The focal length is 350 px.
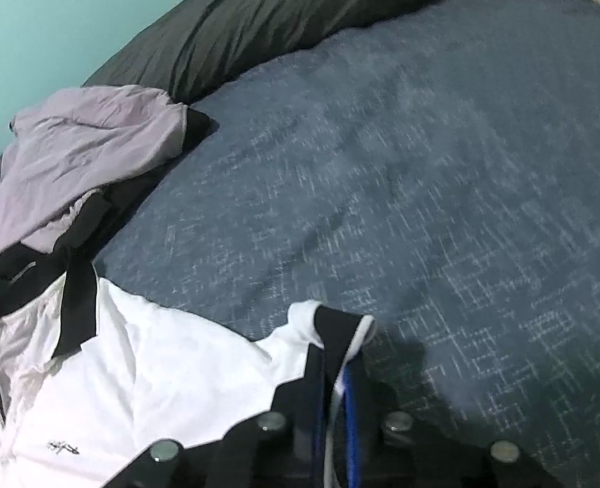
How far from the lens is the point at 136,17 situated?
0.678m

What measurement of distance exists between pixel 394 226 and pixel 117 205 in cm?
34.3

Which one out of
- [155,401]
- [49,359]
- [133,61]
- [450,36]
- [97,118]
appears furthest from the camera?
[133,61]

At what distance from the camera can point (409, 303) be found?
166 millimetres

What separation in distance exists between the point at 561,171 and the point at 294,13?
54.5 centimetres

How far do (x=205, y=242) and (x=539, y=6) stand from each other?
0.587m

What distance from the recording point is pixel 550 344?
11.7cm

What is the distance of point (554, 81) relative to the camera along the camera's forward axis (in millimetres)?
239

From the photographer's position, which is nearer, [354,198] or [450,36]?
[354,198]

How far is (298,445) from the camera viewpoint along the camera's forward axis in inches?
2.70

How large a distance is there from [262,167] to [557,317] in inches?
10.86

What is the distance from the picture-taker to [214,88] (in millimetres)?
616

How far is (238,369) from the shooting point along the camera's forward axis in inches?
6.49

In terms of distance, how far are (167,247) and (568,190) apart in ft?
1.068

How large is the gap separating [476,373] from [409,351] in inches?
1.34

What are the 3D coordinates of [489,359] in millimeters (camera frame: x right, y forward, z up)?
(83, 128, -50)

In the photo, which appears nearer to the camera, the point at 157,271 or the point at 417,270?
the point at 417,270

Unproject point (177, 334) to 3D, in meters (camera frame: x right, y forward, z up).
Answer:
(-0.079, 0.203, -0.056)

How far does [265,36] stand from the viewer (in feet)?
1.811

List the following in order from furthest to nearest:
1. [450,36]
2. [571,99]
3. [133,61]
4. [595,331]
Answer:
[133,61] > [450,36] > [571,99] > [595,331]

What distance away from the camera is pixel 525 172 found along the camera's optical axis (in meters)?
0.191

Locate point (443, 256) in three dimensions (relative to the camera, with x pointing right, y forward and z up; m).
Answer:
(0.079, 0.177, -0.006)

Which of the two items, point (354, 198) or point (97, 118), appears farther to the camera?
point (97, 118)
